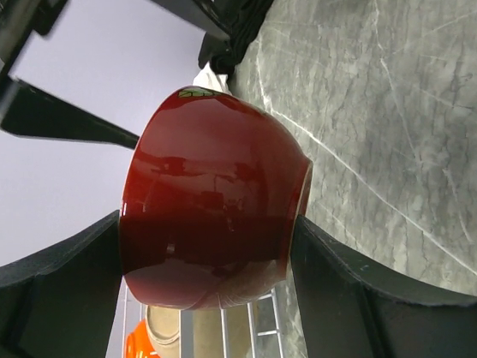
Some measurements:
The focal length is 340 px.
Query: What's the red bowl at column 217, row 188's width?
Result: 69 mm.
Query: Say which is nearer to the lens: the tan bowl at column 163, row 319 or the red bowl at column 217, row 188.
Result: The red bowl.
